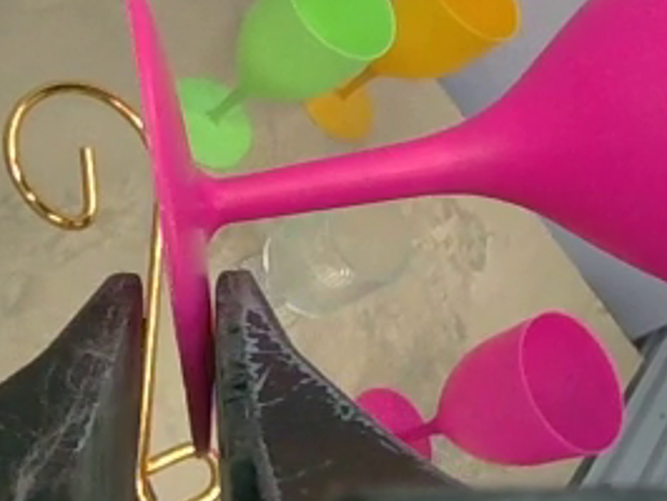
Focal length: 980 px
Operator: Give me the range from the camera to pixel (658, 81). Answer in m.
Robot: 0.147 metres
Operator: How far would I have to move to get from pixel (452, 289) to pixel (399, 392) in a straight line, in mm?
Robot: 114 millimetres
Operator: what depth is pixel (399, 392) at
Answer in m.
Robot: 0.735 metres
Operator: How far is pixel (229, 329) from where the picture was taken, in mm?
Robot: 116 millimetres
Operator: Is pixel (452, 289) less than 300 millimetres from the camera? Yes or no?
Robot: no
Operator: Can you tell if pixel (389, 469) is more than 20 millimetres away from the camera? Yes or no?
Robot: yes
